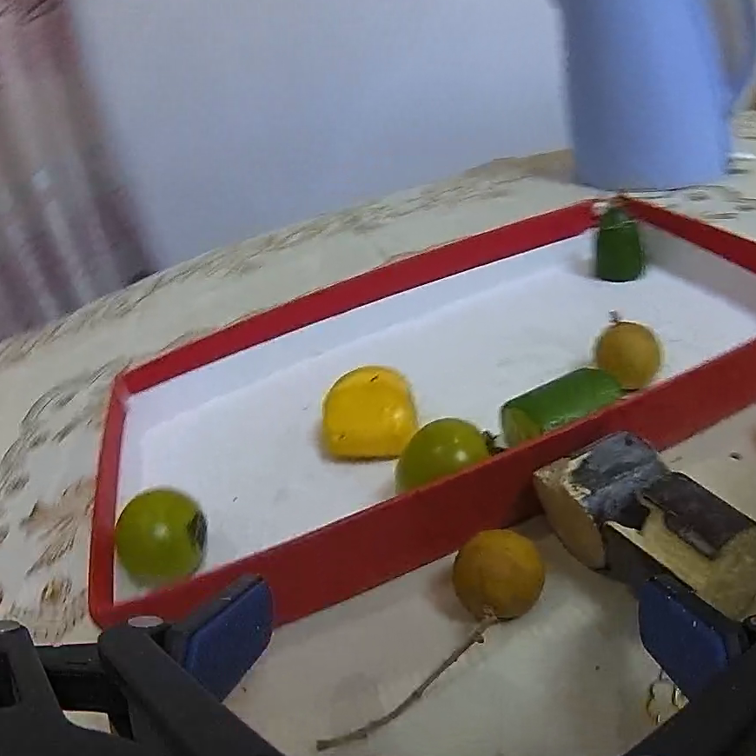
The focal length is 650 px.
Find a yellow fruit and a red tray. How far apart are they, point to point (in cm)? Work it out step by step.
Yellow fruit: pixel (498, 569), depth ≈ 17.5 cm
Red tray: pixel (315, 569), depth ≈ 18.7 cm
Offset in the image plane ≈ 5.4 cm
Depth offset = 18.7 − 17.5 = 1.2 cm
Straight-line distance = √(offset in the image plane² + depth offset²) = √(5.4² + 1.2²) = 5.5 cm
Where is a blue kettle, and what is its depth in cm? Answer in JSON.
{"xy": [653, 98], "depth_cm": 48.4}
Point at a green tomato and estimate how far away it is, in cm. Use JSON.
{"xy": [160, 530], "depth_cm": 20.6}
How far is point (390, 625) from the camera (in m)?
0.188
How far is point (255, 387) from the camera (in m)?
0.335
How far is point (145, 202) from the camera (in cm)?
122.1
